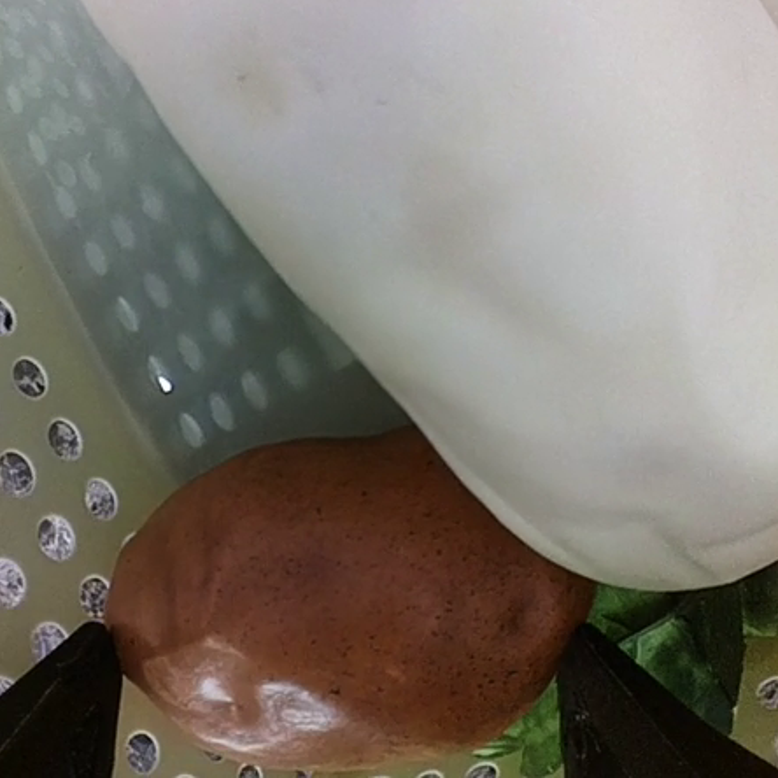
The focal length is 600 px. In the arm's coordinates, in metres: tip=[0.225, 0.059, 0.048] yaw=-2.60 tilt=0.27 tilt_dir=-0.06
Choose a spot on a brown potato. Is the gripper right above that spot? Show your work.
Brown potato: at (346, 594)
Where the gripper would land: (339, 663)
Offset right in the picture ≈ 0.003 m
Offset up in the picture ≈ 0.022 m
Picture right, in the arm's axes = (cos(yaw), sin(yaw)) = (cos(-2.60), sin(-2.60)) = (-0.857, -0.516)
Picture up, in the arm's axes = (-sin(yaw), cos(yaw)) = (0.516, -0.857)
Move = offset right × picture right + offset up × picture up = 0.003 × (-0.857, -0.516) + 0.022 × (0.516, -0.857) = (0.009, -0.020) m
Target = tip + move = (0.225, 0.059) + (0.009, -0.020) = (0.234, 0.039) m
Distance to move = √(0.009² + (-0.020)²) = 0.022 m
Lined up (within 0.02 m)? 0.022 ≥ 0.02, so no
